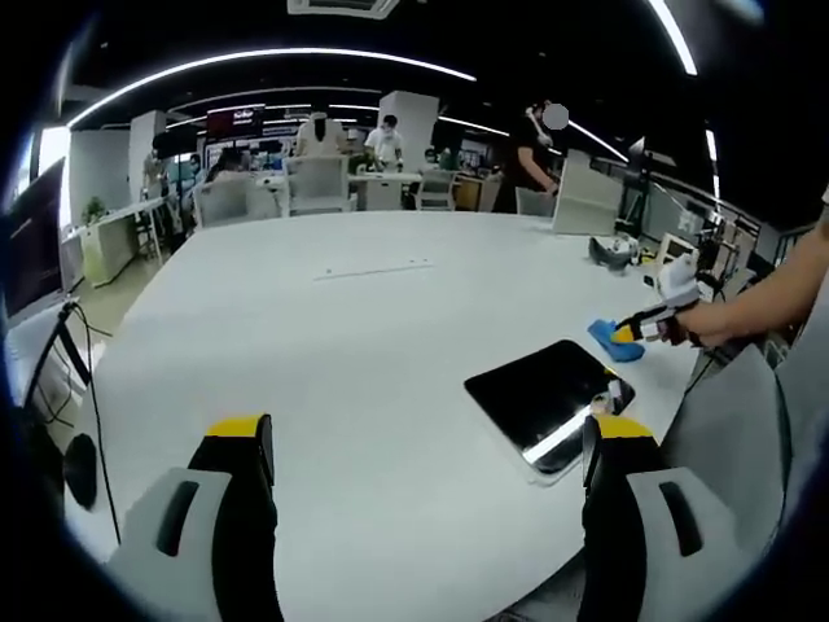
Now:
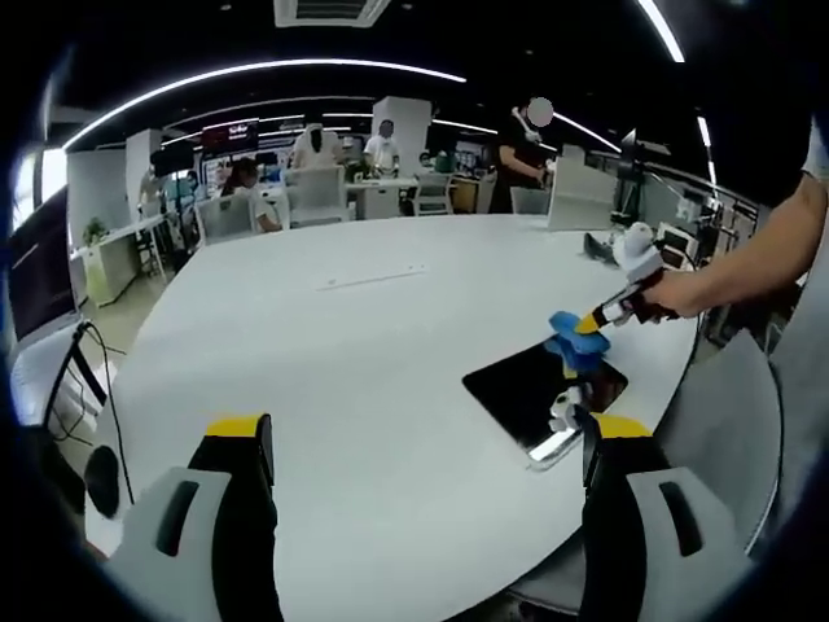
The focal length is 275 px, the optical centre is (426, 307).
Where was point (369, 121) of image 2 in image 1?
[376, 114]
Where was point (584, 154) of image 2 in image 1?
[590, 160]
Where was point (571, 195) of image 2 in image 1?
[579, 200]
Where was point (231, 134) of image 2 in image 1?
[235, 119]
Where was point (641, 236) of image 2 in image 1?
moved
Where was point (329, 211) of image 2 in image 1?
[330, 201]
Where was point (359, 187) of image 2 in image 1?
[362, 179]
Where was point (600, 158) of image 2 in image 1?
[604, 165]
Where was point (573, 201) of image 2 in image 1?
[579, 206]
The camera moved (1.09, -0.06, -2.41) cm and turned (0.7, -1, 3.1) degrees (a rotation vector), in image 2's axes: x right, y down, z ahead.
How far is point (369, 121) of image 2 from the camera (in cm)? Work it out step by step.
In image 1: (376, 114)
Lens distortion: too large to triangulate
Depth by eye: about 524.4 cm
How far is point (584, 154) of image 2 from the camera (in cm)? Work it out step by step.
In image 1: (590, 160)
Lens distortion: too large to triangulate
Depth by eye: about 485.3 cm
